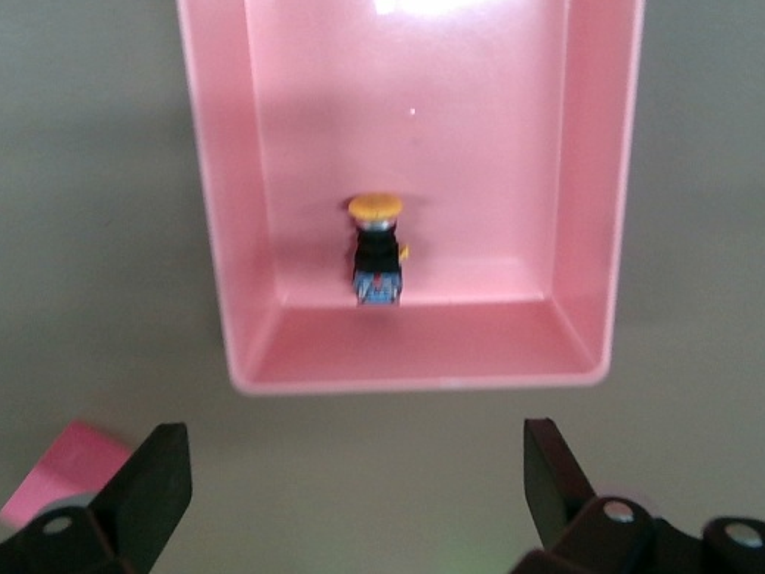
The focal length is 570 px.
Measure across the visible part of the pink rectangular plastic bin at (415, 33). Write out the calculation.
Real size ≈ 24.0 cm
Opposite edges: (196, 130), (630, 130)
Size in pixels = 630 − 196 = 434 px
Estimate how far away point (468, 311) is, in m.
0.442
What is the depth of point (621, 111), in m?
0.315
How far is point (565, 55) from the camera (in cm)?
39.0
